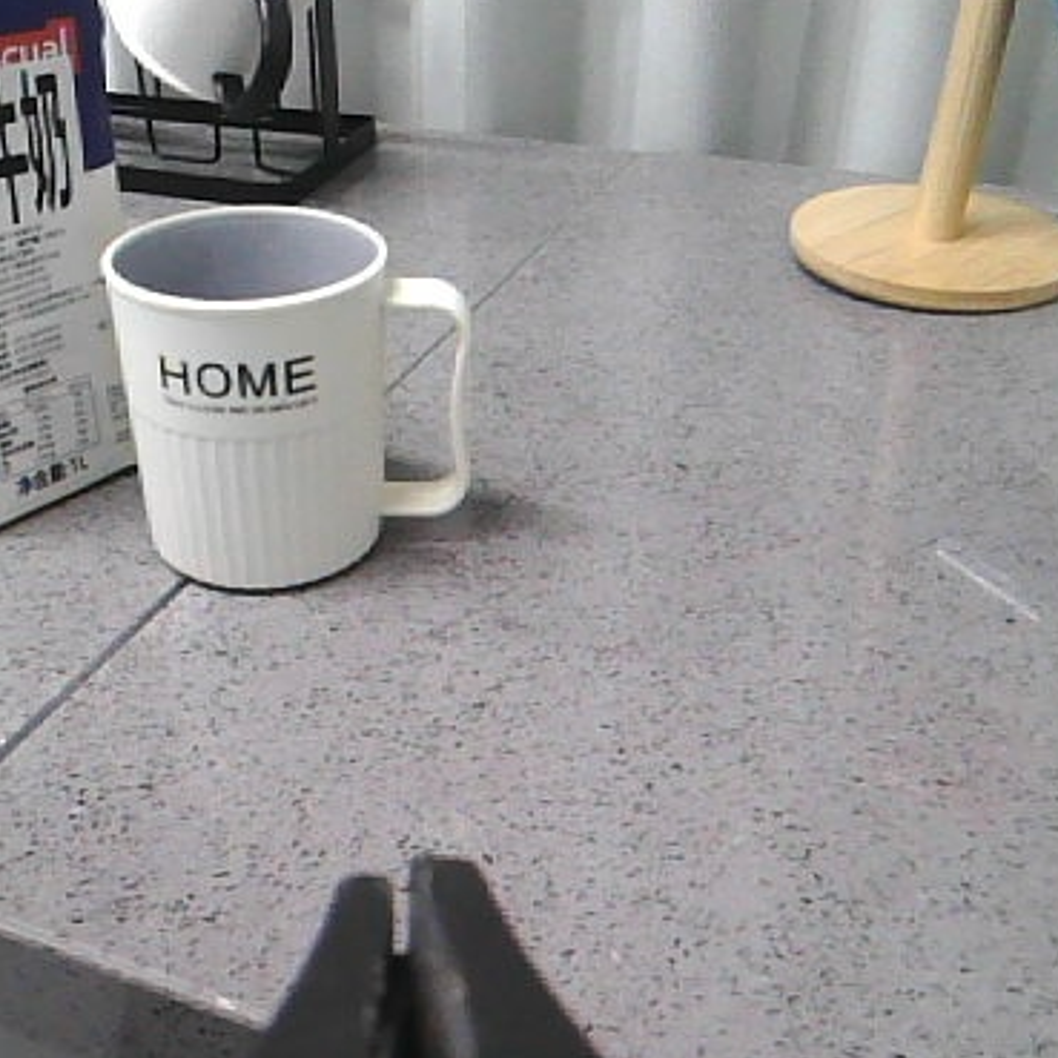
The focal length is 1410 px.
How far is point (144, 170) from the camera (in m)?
0.759
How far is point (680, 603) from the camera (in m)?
0.430
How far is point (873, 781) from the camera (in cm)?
36.2
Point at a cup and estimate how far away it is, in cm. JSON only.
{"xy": [248, 308], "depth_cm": 38.3}
